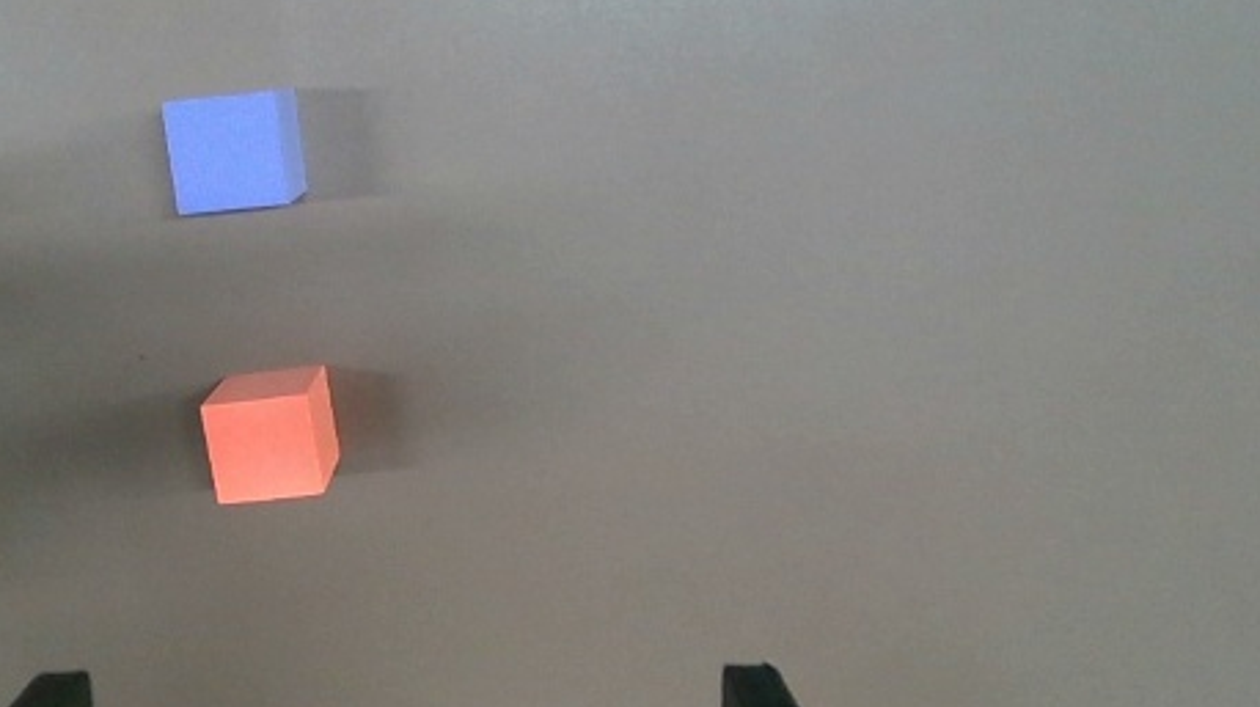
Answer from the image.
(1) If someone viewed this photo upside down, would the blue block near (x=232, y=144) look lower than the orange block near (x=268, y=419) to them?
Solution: yes
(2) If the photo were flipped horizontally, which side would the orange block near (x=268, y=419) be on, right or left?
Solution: right
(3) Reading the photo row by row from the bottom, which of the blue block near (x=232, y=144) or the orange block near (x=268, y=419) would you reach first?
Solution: the orange block
